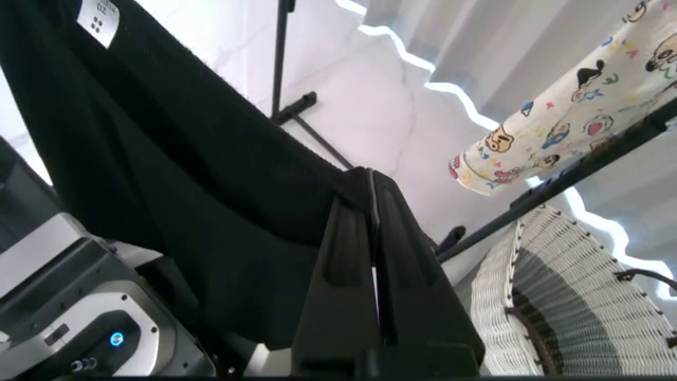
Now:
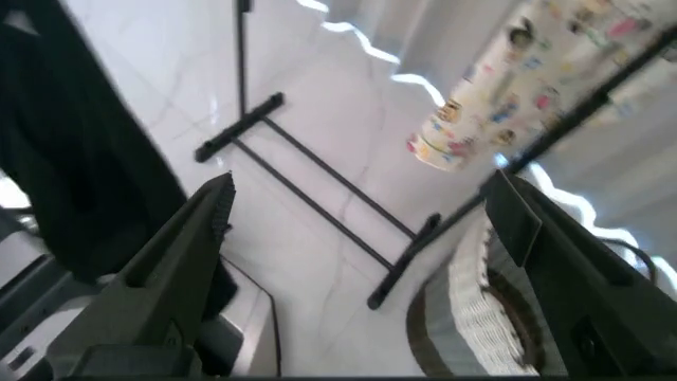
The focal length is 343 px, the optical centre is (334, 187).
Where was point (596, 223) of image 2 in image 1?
[627, 252]
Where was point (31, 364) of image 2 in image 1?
[65, 341]
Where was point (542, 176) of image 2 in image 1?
[574, 197]
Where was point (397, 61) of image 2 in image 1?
[432, 69]
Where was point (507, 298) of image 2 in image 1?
[531, 322]
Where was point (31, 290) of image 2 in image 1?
[69, 270]
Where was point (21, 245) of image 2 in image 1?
[64, 226]
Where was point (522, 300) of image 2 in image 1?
[544, 324]
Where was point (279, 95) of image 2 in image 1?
[312, 95]
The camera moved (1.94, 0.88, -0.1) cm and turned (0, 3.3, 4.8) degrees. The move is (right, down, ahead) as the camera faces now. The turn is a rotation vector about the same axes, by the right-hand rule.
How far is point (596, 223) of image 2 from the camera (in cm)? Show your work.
In image 1: (627, 252)
Lens distortion: too large to triangulate
Estimated depth ≈ 131.5 cm
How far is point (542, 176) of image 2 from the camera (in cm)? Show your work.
In image 1: (574, 197)
Lens distortion: small
With the camera's turn undone = (574, 197) rotated by (0, -3.3, -4.8) degrees = (546, 178)
Parallax in x = 546 - 542 = 4 px, too small to triangulate
Estimated depth ≈ 135.9 cm
